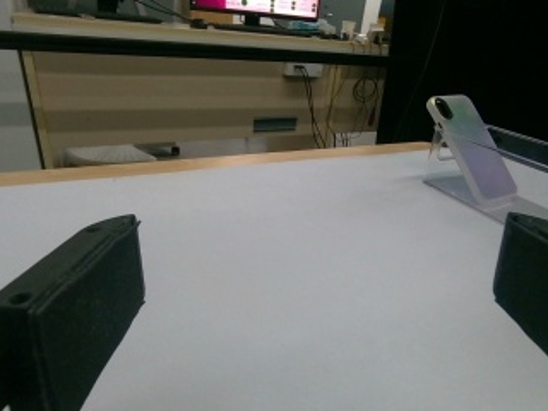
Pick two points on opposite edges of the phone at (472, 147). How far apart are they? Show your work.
Actual size ~ 15.0 cm
Opposite edges: (445, 96), (502, 204)
Size in the image = sqrt((502 - 445)**2 + (204 - 96)**2) = 122 px
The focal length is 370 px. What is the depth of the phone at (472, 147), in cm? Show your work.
Depth = focal length * actual size / size in the image = 370 * 15.0 / 122 = 45.5 cm
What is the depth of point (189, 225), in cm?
33.3
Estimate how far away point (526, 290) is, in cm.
8.9
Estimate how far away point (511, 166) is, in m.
0.448
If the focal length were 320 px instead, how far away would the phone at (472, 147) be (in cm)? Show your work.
Depth = focal length * actual size / size in the image = 320 * 15.0 / 122 = 39.3 cm
